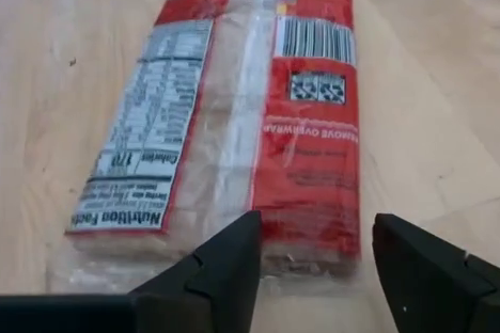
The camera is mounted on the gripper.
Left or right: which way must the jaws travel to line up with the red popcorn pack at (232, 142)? The red popcorn pack at (232, 142)? left.
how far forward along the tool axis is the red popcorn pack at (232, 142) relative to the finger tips 2.6 centimeters from the fingertips.
